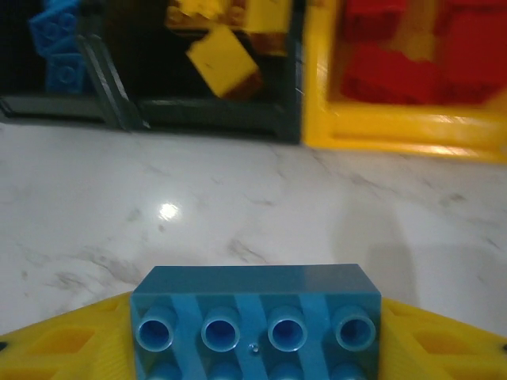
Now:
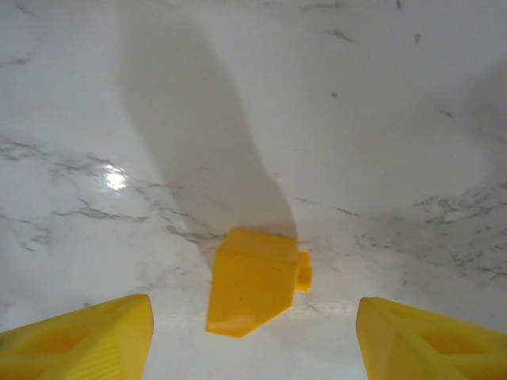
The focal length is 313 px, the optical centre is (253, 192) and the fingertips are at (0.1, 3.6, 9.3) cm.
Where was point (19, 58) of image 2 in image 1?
[268, 200]
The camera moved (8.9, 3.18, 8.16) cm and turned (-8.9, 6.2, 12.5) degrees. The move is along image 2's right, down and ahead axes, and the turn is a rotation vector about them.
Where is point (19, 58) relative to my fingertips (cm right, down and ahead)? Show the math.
Match in image 1: (268, 200)
Lens distortion: small
With the camera's turn undone = (268, 200) rotated by (8.9, -6.2, -12.5) degrees = (230, 152)
Shift in x = 230 − 19 = 211 px
Pixels from centre = 230 − 253 = -23 px
Depth = (focal length × move right − pixels from centre × move ahead) ÷ shift = (313 × 8.9 − (-23) × 8.16) ÷ 211 = (2785.7 − (-187.68)) ÷ 211 = 2973.38 ÷ 211 = 14.1 cm
Right of the camera ≈ -10.7 cm
Down from the camera ≈ -6.1 cm
Offset = (right, down, depth) − fingertips = (-10.7, -6.1, 14.1) − (0.1, 3.6, 9.3) = (-10.8, -9.7, 4.8) cm
Is that point where the fingertips would close? no
